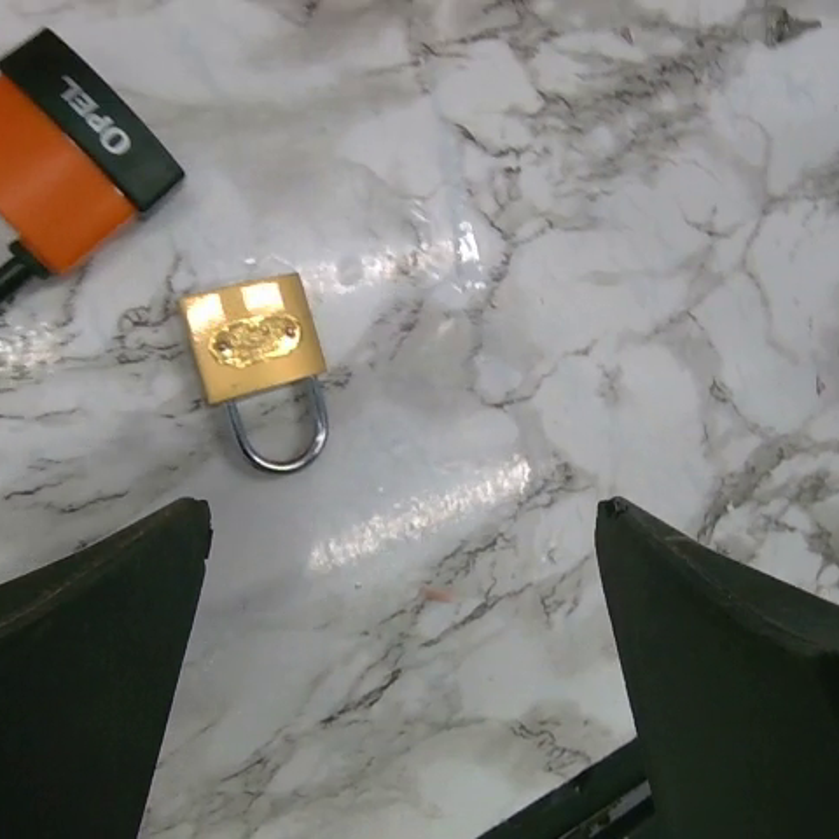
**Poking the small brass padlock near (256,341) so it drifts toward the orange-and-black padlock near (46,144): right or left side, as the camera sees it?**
right

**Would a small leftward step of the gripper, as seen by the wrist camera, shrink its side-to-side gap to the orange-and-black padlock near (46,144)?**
yes

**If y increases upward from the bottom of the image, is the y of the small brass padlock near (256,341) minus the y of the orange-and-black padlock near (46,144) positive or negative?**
negative

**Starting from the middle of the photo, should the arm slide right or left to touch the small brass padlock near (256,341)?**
left

